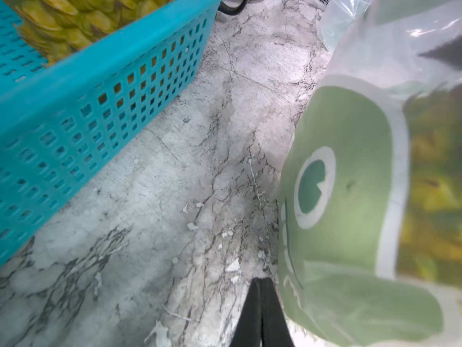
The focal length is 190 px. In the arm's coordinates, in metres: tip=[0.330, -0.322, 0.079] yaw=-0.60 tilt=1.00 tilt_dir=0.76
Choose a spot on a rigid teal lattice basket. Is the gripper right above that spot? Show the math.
Rigid teal lattice basket: at (64, 105)
Going straight down, the gripper lands at: (232, 287)
Offset right in the picture: about -0.087 m
Offset up in the picture: about 0.057 m
Picture right, in the arm's axes = (cos(yaw), sin(yaw)) = (cos(-0.60), sin(-0.60)) = (0.825, -0.565)
Picture up, in the arm's axes = (-sin(yaw), cos(yaw)) = (0.565, 0.825)
Move = offset right * picture right + offset up * picture up = -0.087 * (0.825, -0.565) + 0.057 * (0.565, 0.825) = (-0.040, 0.096) m
Target = tip + move = (0.330, -0.322) + (-0.040, 0.096) = (0.290, -0.226) m
Distance to move = sqrt((-0.040)^2 + 0.096^2) = 0.104 m
Lined up (within 0.02 m)? 0.104 >= 0.02, so no
